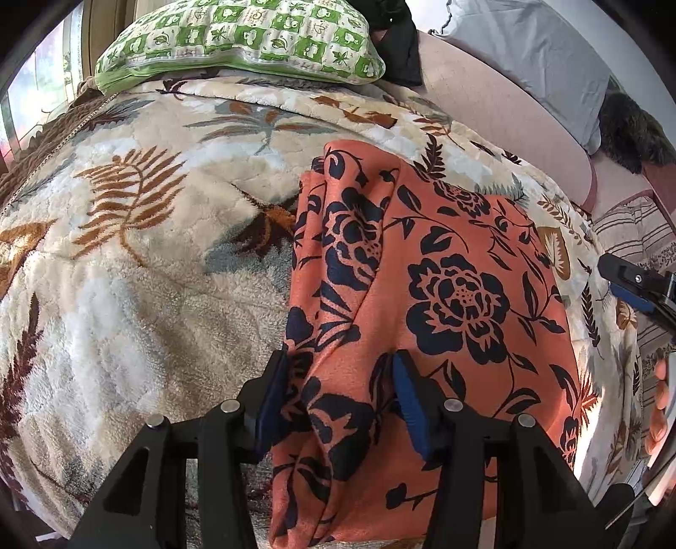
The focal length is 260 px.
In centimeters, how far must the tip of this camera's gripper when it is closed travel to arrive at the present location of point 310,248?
5.8

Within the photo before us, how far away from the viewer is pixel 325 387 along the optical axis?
95 millimetres

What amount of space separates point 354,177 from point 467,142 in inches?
15.65

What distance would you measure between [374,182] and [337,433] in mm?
144

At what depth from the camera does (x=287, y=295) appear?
0.153 meters

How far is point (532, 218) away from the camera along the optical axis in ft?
1.131

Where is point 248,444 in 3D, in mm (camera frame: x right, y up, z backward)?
(-26, -45, -63)

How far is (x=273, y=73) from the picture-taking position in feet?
0.978

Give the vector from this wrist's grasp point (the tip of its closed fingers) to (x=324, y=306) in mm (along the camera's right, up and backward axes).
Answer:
(-5, 27, 14)

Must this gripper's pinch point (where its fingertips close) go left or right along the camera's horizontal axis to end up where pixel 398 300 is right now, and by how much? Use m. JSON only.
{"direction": "right", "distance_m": 0.030}

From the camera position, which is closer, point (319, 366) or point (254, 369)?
point (319, 366)

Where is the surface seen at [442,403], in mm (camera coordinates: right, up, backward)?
(35, -38, -76)

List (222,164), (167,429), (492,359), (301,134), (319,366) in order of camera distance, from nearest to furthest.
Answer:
(167,429) → (319,366) → (492,359) → (222,164) → (301,134)

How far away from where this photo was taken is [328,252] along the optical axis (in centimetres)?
12.6

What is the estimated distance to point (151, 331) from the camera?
10.7cm

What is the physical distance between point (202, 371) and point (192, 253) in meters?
0.074

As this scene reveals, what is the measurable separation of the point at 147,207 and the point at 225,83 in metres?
0.257

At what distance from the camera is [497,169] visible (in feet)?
1.244

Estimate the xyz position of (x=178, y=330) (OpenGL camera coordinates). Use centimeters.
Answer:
(-8.2, -2.1, -11.6)

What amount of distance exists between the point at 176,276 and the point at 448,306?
0.152m

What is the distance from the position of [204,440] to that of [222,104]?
362 mm

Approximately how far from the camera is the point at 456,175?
0.312 meters

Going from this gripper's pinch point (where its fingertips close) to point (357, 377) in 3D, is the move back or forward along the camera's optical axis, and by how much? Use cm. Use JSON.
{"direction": "back", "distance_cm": 3.3}

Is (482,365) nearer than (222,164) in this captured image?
Yes

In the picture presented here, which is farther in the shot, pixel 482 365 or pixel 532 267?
pixel 532 267

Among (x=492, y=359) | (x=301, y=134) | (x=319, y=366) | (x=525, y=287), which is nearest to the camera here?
(x=319, y=366)

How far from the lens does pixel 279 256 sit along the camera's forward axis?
167 millimetres
